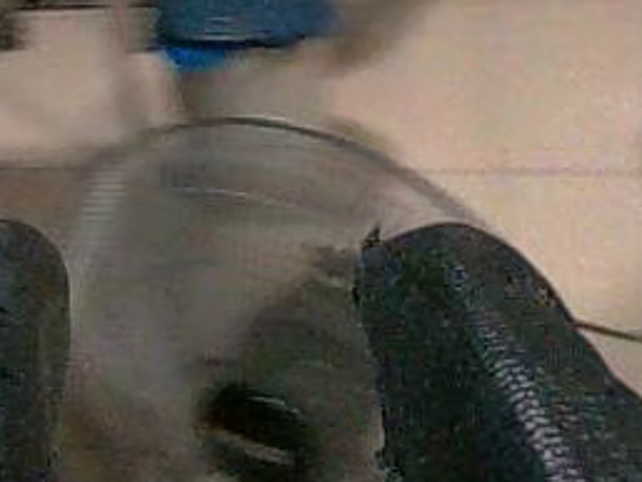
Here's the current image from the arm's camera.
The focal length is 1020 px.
Of pixel 410,178 and pixel 38,275, the one with the larger depth is pixel 410,178.
In this image, the depth of pixel 510,290 is roughly 8.4 centimetres.
From the lens, pixel 570,390 is about 7.3 centimetres away.
The camera sees pixel 508,418 at a depth of 7.2 centimetres.
Along the camera's viewing axis, pixel 528,358 is 7.6 centimetres out.
